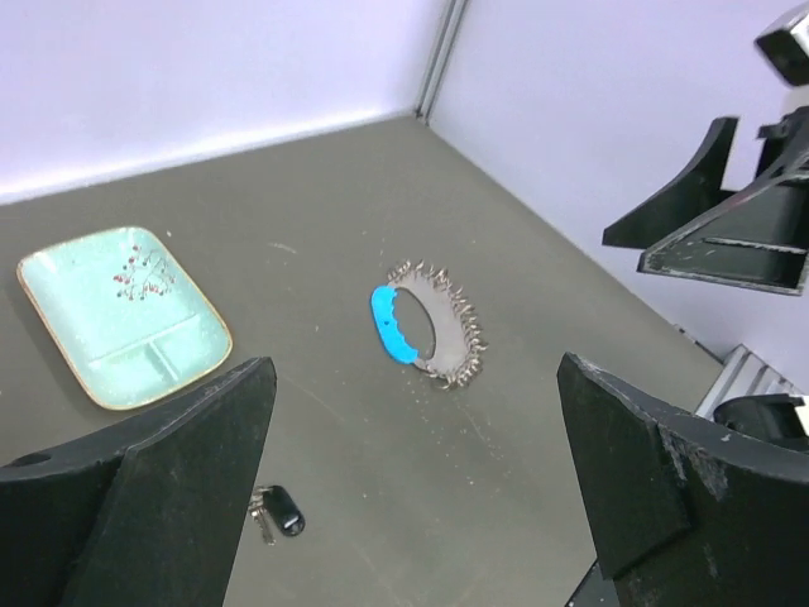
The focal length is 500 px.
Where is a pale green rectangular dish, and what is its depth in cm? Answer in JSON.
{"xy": [135, 329], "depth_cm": 49.6}
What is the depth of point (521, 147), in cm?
89.9
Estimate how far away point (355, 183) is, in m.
0.78
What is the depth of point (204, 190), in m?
0.67
